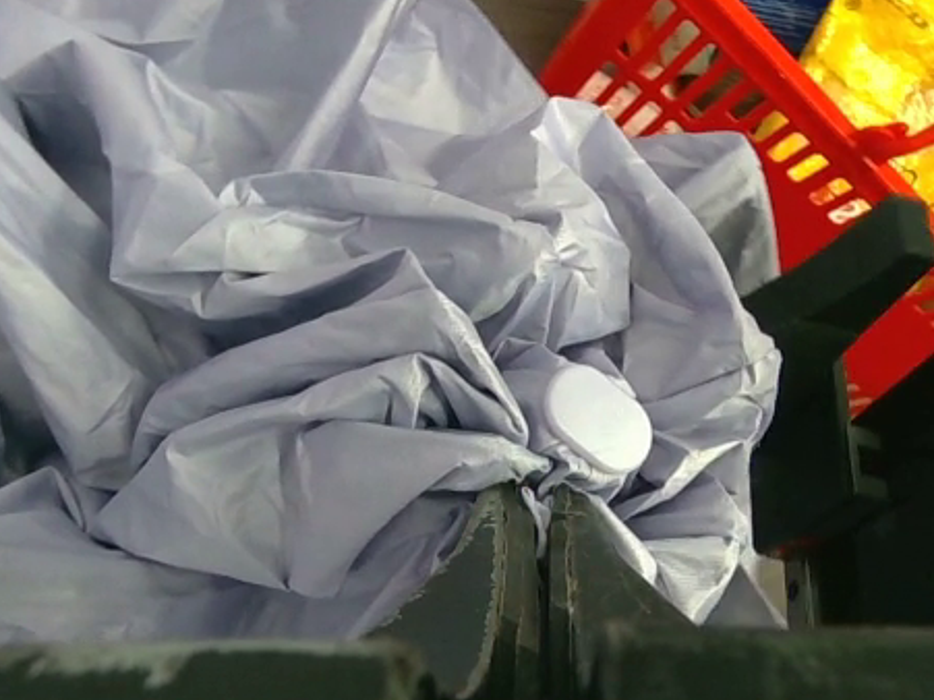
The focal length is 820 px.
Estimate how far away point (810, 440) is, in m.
0.227
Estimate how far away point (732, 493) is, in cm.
16.2
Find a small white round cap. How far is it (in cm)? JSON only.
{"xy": [601, 417], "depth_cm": 14.4}
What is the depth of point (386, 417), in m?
0.145
